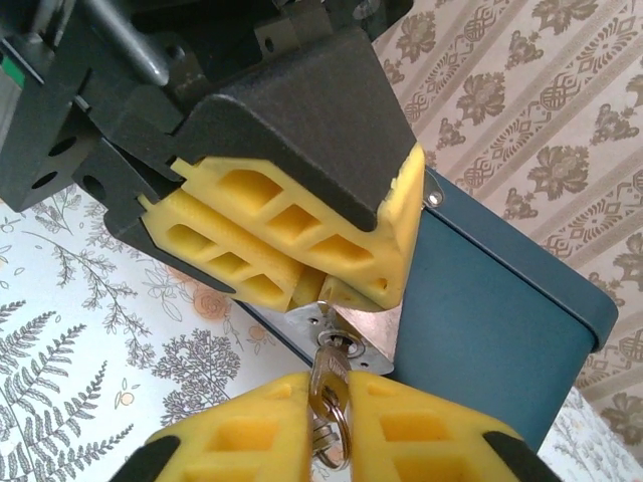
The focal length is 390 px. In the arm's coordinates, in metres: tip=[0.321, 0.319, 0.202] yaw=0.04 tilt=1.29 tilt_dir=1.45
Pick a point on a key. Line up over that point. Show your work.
Key: at (330, 373)
Spot straight below the gripper: (329, 390)
Error right in the picture: about -0.004 m
Error up in the picture: about 0.000 m
Picture right, in the arm's axes = (cos(yaw), sin(yaw)) = (cos(0.04), sin(0.04)) = (0.999, 0.040)
Picture up, in the arm's axes = (-sin(yaw), cos(yaw)) = (-0.040, 0.999)
Move = error right * picture right + error up * picture up = -0.004 * (0.999, 0.040) + 0.000 * (-0.040, 0.999) = (-0.004, 0.000) m
New position = tip + move = (0.321, 0.319) + (-0.004, 0.000) = (0.317, 0.319) m
Length of the move = sqrt((-0.004)^2 + 0.000^2) = 0.004 m
Lined up already (within 0.02 m)? 0.004 < 0.02, so yes
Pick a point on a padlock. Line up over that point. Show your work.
Padlock: at (373, 332)
Spot straight below the gripper: (329, 390)
Error right in the picture: about 0.008 m
Error up in the picture: about 0.013 m
Picture right, in the arm's axes = (cos(yaw), sin(yaw)) = (cos(0.04), sin(0.04)) = (0.999, 0.040)
Picture up, in the arm's axes = (-sin(yaw), cos(yaw)) = (-0.040, 0.999)
Move = error right * picture right + error up * picture up = 0.008 * (0.999, 0.040) + 0.013 * (-0.040, 0.999) = (0.007, 0.013) m
New position = tip + move = (0.321, 0.319) + (0.007, 0.013) = (0.328, 0.332) m
Length of the move = sqrt(0.007^2 + 0.013^2) = 0.015 m
Lined up already (within 0.02 m)? 0.015 < 0.02, so yes
